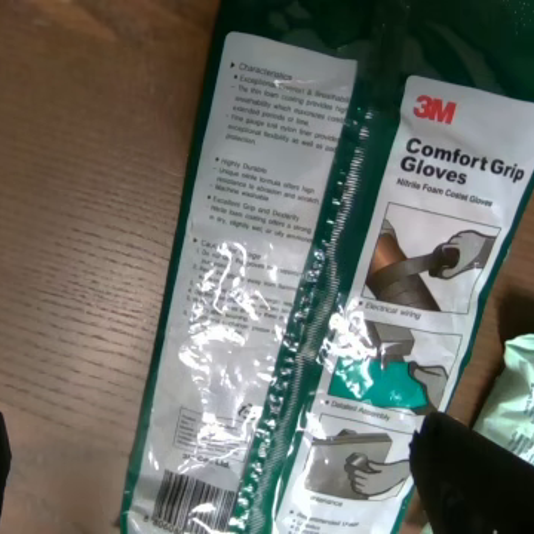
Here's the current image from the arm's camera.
If you slide a sheet of paper up over the printed photo from its bottom edge, which of the package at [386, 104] or the barcode gets hidden first?
=> the barcode
In this photo, which way should my eyes move to go from the package to the barcode, left or right?
=> left
After spinning the image a full circle, would the package lie right or left of centre?
=> right
